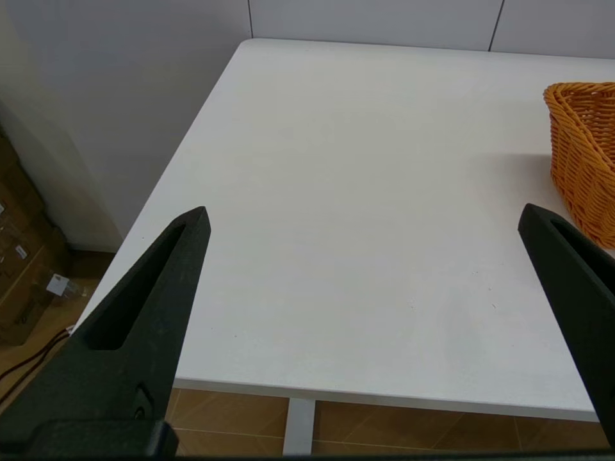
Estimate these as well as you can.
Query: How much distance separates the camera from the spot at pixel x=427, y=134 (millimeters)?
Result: 504 millimeters
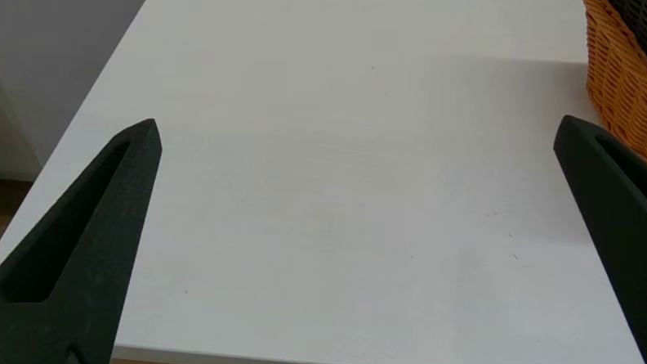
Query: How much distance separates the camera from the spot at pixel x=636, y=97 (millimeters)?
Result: 362 millimeters
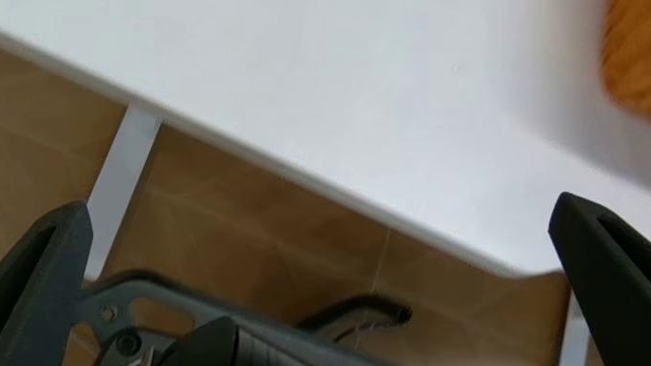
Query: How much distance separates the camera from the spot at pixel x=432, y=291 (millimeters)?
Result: 1202 millimeters
